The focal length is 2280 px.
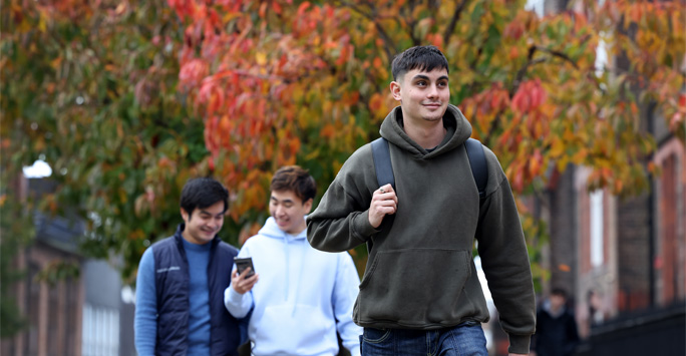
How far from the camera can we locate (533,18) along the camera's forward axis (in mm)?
18687

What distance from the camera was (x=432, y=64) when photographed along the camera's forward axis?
8499 millimetres

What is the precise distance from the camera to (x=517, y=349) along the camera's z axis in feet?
29.1

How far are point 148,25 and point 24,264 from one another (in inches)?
2158

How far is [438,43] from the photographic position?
18.6m

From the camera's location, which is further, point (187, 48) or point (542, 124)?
point (187, 48)

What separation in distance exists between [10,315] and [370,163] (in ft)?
156

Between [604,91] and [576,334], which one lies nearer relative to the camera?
[604,91]

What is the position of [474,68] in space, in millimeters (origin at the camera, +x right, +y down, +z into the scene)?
(1135, -940, 19616)

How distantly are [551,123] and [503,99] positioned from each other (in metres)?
0.62

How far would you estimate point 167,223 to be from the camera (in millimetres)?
23275

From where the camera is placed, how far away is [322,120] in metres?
18.0

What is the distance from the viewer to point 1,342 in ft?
224

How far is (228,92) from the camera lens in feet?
59.6

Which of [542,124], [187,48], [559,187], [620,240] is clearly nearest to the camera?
[542,124]

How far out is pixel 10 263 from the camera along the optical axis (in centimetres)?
6389

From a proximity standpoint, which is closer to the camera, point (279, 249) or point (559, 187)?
point (279, 249)

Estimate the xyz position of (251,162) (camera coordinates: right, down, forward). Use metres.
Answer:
(-0.73, -0.12, 18.18)

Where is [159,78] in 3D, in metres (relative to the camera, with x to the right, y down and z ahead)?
(-1.74, -0.94, 21.64)

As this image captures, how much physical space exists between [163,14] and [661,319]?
23.4ft

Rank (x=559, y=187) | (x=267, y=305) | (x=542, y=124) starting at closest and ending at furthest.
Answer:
(x=267, y=305), (x=542, y=124), (x=559, y=187)

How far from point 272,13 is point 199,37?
119 centimetres

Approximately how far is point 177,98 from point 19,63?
3.93 meters
